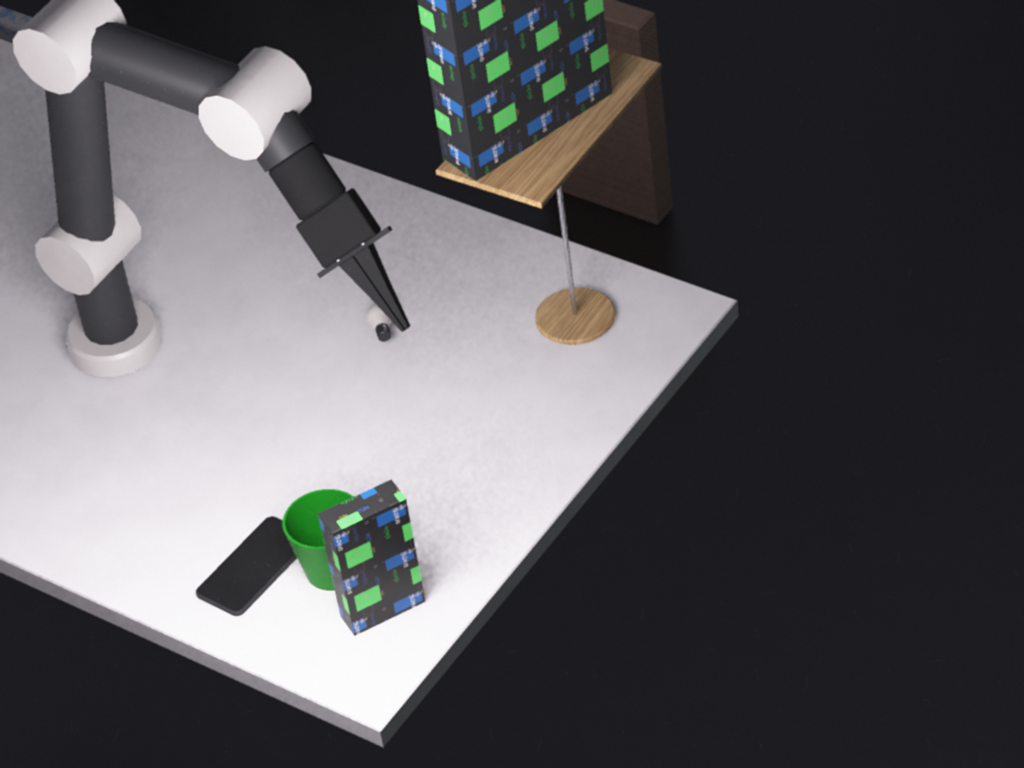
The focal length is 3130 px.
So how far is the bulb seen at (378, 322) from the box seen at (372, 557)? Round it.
0.5 m.

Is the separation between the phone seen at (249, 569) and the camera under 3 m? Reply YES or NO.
NO.

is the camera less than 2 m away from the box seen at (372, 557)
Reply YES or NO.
NO.

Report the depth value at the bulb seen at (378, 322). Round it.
3.8 m.

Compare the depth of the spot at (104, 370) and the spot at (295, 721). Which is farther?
The spot at (295, 721).

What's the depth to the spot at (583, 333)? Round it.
3.8 m.

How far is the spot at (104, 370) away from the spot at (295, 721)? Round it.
0.9 m.

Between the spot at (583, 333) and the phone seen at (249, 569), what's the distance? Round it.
0.5 m.

